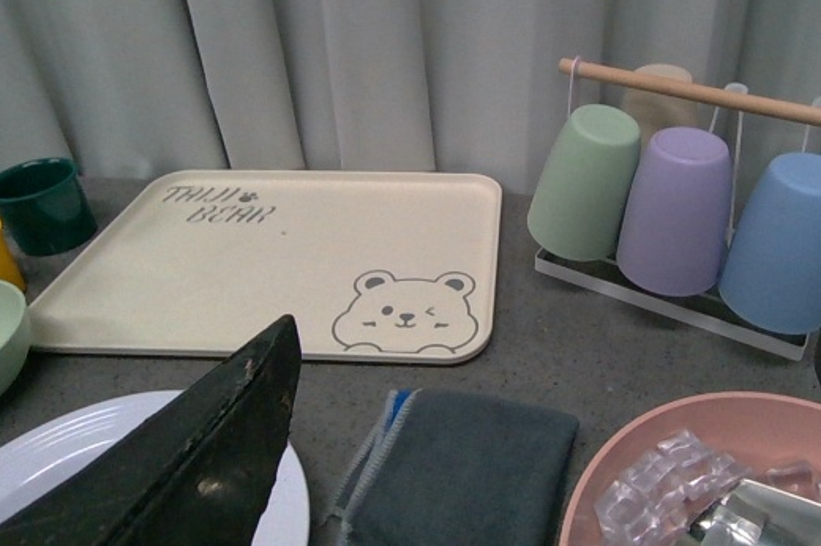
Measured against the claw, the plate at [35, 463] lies left.
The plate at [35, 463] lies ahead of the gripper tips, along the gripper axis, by 18 cm.
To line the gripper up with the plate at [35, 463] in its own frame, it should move 30 cm to the left and 27 cm down.
